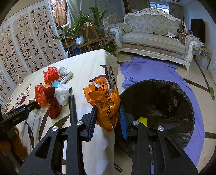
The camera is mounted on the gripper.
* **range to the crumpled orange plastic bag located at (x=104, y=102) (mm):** 107
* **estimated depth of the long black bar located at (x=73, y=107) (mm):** 160
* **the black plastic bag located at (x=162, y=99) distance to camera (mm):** 287
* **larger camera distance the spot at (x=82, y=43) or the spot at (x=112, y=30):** spot at (x=112, y=30)
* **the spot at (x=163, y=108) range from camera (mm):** 289
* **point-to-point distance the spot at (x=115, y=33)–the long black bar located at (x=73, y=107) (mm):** 1756
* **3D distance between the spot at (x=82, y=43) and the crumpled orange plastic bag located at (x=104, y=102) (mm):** 1416
